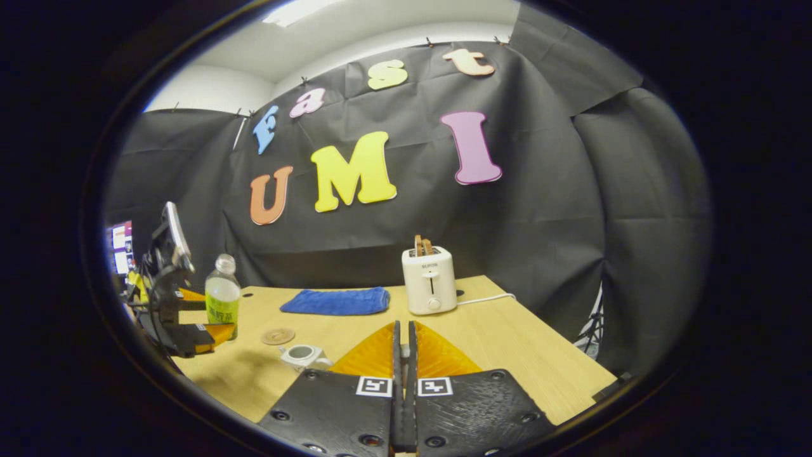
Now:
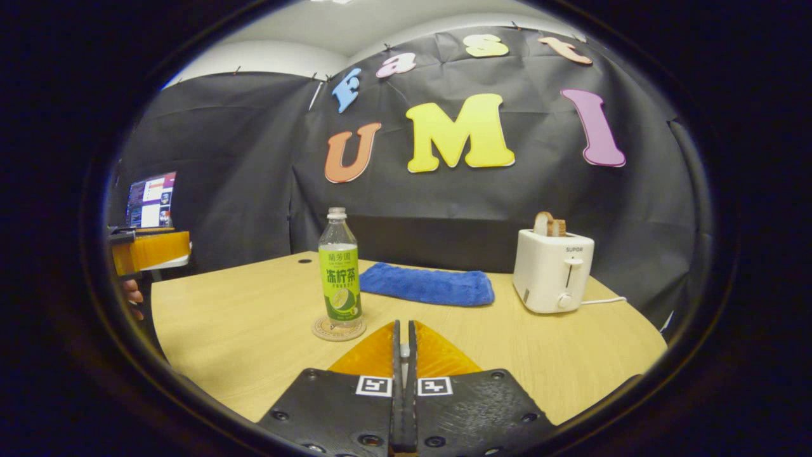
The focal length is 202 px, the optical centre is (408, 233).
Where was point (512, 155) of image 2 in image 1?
[394, 188]
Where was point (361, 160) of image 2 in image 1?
[278, 202]
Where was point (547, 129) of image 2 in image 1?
[424, 159]
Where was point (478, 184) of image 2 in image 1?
[370, 216]
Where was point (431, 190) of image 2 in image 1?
[335, 225]
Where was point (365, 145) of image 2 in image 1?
[281, 188]
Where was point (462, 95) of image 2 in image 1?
[356, 135]
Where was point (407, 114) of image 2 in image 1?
[312, 158]
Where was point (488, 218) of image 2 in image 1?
[379, 244]
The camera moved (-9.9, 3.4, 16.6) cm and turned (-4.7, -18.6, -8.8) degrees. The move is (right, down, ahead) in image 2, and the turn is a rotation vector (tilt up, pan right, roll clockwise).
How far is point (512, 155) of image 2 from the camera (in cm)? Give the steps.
Match in image 1: (394, 188)
Lens distortion: too large to triangulate
Depth by eye ≈ 50.0 cm
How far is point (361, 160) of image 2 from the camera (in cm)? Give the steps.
Match in image 1: (278, 202)
Lens distortion: too large to triangulate
Depth by eye ≈ 78.8 cm
